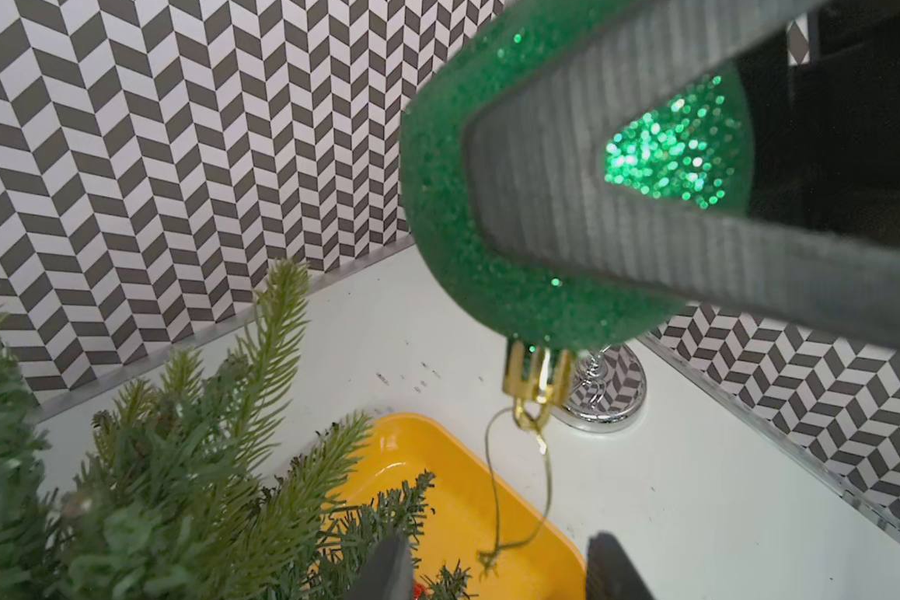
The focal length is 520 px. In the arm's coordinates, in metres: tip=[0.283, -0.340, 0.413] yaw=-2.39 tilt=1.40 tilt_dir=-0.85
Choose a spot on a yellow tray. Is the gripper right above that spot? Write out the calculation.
Yellow tray: pixel (531, 595)
Going straight down, the gripper lands at: (462, 542)
Error right in the picture ≈ 0.122 m
Error up in the picture ≈ 0.148 m (measured parallel to the ground, though from here the point appears below the landing spot)
Picture right, in the arm's axes = (cos(yaw), sin(yaw)) = (cos(-2.39), sin(-2.39)) = (-0.731, -0.683)
Picture up, in the arm's axes = (-sin(yaw), cos(yaw)) = (0.683, -0.731)
Move = error right * picture right + error up * picture up = 0.122 * (-0.731, -0.683) + 0.148 * (0.683, -0.731) = (0.012, -0.192) m
Target = tip + move = (0.283, -0.340) + (0.012, -0.192) = (0.295, -0.532) m
Distance to move = sqrt(0.012^2 + (-0.192)^2) = 0.192 m
Lined up (within 0.02 m)? 0.192 >= 0.02, so no
